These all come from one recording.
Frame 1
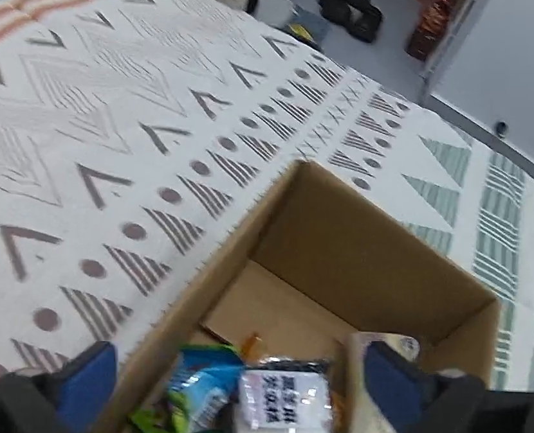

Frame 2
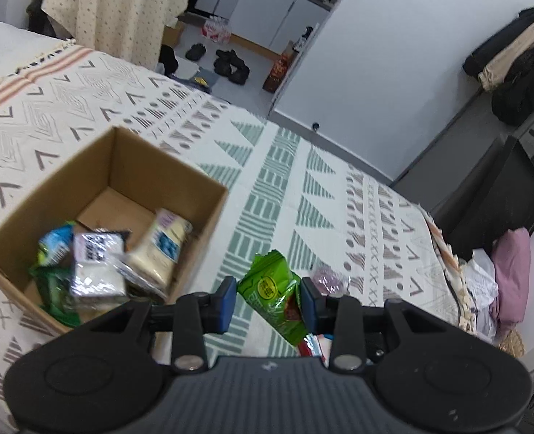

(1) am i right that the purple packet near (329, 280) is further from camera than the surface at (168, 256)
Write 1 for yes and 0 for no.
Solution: 1
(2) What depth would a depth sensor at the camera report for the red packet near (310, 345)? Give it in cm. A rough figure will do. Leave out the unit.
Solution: 28
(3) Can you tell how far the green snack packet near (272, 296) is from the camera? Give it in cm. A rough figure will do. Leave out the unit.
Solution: 14
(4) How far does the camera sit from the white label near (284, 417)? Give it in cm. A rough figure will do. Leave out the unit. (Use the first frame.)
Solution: 22
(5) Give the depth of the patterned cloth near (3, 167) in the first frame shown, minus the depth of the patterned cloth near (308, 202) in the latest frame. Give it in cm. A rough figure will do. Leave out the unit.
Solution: -14
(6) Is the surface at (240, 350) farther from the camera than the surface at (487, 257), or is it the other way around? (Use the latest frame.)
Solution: surface at (487, 257)
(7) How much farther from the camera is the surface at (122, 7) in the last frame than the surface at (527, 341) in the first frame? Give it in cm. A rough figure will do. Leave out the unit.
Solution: 15
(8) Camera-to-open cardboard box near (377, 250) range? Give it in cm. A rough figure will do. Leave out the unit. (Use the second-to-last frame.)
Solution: 28
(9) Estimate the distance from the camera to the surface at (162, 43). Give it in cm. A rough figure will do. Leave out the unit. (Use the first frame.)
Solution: 50
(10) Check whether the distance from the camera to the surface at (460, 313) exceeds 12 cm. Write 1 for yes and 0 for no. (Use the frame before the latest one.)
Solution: 1
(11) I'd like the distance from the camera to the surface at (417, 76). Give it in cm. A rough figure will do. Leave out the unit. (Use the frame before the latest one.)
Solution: 167
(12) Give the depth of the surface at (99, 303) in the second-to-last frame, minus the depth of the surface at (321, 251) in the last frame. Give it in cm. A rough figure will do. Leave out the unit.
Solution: -14
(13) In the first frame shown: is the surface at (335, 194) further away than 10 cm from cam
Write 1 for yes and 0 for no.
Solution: 1
